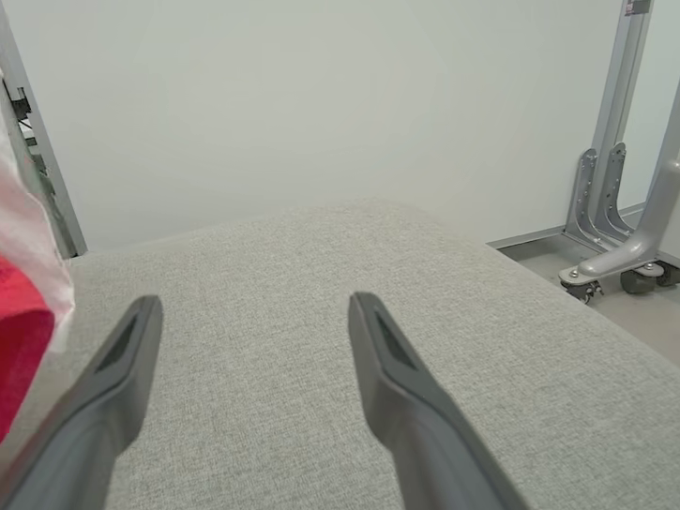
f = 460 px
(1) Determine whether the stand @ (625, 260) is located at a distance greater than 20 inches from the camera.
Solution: yes
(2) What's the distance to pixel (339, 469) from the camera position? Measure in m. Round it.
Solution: 0.21 meters
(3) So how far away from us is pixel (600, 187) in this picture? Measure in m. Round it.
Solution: 1.02 meters
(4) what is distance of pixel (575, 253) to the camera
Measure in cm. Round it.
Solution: 107 centimeters
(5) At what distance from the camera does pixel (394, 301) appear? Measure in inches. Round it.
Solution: 13 inches
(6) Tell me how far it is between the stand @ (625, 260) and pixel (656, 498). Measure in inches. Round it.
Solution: 32 inches
